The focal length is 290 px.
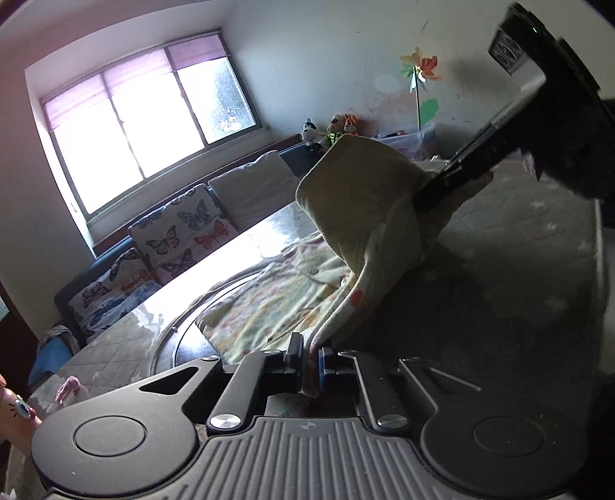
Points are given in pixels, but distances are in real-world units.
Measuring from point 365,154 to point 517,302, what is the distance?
190mm

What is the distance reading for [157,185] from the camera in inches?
90.75

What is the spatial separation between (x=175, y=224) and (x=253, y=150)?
1.514 meters

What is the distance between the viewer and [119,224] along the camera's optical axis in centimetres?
213.4

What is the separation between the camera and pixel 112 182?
7.063 feet

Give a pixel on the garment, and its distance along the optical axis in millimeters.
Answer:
(269, 296), 372 millimeters

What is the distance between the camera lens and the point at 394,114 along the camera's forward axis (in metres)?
1.761

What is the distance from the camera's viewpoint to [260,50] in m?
2.178

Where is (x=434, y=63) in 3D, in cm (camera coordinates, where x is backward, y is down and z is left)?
(-118.8, -117.5, -70.3)

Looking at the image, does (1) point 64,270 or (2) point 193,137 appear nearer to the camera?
(1) point 64,270

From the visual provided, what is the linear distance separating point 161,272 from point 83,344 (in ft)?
2.324

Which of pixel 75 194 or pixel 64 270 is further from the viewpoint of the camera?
pixel 75 194

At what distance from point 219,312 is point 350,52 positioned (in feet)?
6.915

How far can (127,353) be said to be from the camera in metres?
0.399

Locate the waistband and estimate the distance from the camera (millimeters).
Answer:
(354, 189), 211 millimeters

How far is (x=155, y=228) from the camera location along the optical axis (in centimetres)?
164.8

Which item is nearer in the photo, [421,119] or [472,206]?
[472,206]

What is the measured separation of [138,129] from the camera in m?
2.187

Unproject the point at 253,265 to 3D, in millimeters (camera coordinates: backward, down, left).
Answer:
(-499, -9, 99)
